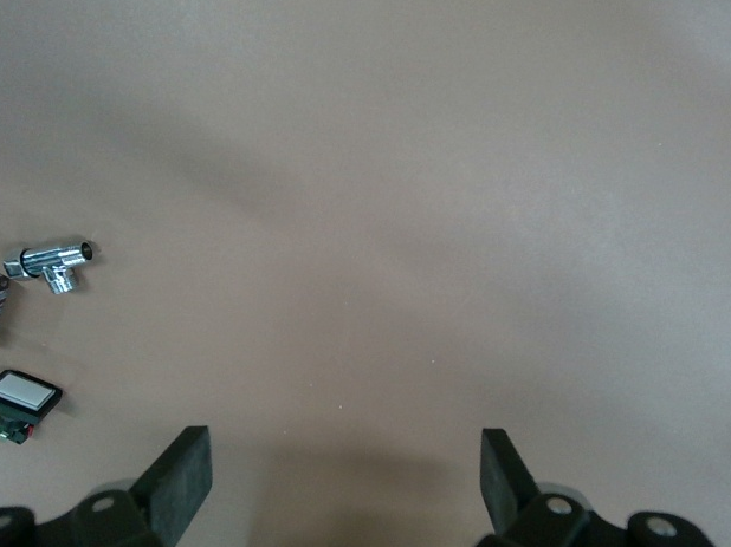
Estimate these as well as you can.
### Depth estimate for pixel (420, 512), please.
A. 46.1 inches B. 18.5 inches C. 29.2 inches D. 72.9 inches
B.

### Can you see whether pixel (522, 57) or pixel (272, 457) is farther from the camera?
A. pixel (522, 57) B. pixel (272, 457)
B.

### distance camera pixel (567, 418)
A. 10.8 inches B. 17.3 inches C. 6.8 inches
B.

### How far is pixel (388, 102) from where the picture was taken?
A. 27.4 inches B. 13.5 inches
B.

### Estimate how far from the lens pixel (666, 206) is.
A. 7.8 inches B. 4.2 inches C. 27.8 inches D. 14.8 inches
D.

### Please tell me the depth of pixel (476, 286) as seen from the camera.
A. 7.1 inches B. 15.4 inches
B.

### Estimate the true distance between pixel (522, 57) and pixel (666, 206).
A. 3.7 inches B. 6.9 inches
B.

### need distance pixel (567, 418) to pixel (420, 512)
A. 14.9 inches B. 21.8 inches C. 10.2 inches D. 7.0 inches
D.

